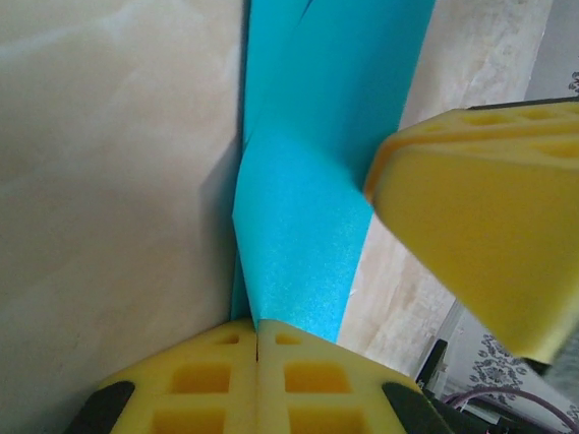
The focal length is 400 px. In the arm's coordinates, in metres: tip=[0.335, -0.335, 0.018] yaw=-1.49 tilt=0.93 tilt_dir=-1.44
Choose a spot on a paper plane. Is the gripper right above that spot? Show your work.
Paper plane: at (306, 221)
Spot straight below the gripper: (243, 331)
Offset right in the image ≈ 0.013 m
Offset up in the image ≈ 0.027 m
Image right, in the arm's axes = (cos(yaw), sin(yaw)) = (cos(-1.49), sin(-1.49)) = (0.081, -0.997)
Image up, in the arm's axes = (-sin(yaw), cos(yaw)) = (0.997, 0.081)
Move = offset right × image right + offset up × image up = 0.013 × (0.081, -0.997) + 0.027 × (0.997, 0.081) = (0.028, -0.011) m
Goal = tip + move = (0.335, -0.335) + (0.028, -0.011) = (0.363, -0.346) m
Distance to move = √(0.028² + (-0.011)²) = 0.030 m
Lined up (within 0.02 m)? 0.030 ≥ 0.02, so no
